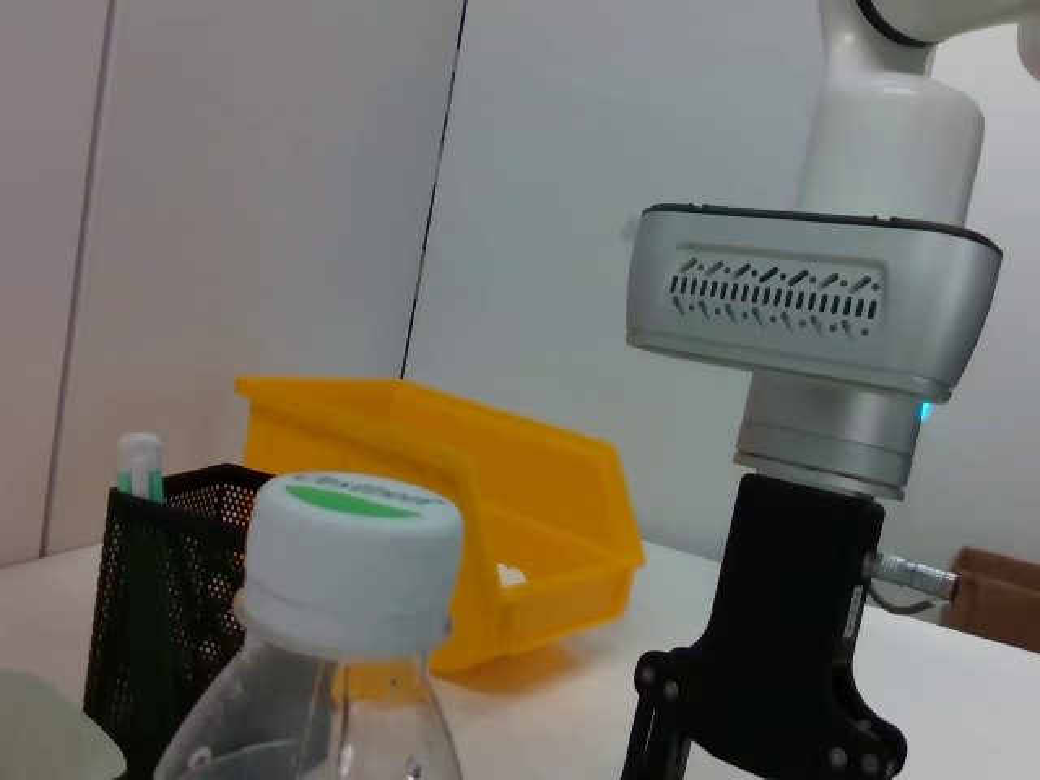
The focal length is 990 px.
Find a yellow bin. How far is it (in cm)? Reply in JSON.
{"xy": [540, 494], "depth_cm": 63.1}
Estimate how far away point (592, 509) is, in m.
0.614
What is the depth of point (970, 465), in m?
2.543
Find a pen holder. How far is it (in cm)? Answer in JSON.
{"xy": [168, 632], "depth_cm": 36.0}
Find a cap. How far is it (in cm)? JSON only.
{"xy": [351, 553], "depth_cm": 12.7}
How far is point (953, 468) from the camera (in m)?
2.556
